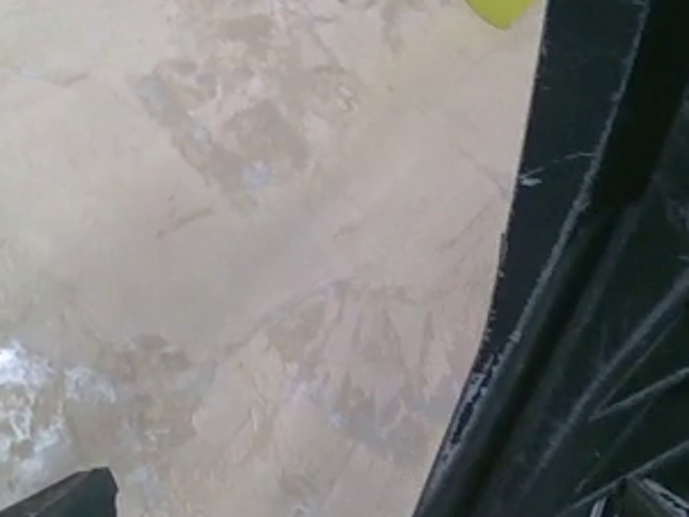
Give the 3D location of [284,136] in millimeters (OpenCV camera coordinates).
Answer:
(-30, -62, 473)

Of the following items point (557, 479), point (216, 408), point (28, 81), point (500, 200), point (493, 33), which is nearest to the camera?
point (557, 479)

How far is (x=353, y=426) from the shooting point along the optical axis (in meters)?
0.41

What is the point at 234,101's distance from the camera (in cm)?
46.4

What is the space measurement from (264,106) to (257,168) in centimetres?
4.1

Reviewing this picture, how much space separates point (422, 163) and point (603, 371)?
0.38m

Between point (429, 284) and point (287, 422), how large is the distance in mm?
130

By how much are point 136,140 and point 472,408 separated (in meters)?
0.29

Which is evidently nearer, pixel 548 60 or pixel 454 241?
pixel 548 60

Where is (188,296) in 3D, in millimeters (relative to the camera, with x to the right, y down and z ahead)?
(-67, 17, 392)

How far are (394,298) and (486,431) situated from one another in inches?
11.85

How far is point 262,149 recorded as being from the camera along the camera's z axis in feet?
1.50

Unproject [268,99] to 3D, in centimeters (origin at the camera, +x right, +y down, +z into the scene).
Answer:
(-3.8, -8.2, 48.0)

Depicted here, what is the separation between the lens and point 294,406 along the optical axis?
0.40 meters

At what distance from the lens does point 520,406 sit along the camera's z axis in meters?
0.16

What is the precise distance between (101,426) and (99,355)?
0.03 meters

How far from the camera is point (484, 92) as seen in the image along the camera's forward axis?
0.60 m

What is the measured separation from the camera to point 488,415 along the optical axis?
0.16 m

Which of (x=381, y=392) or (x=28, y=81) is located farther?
(x=381, y=392)

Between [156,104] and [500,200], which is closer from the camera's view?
[156,104]

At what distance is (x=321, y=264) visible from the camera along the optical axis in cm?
44.6

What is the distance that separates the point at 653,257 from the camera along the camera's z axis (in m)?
0.16

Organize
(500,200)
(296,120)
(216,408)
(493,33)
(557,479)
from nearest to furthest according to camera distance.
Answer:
(557,479) < (216,408) < (296,120) < (500,200) < (493,33)
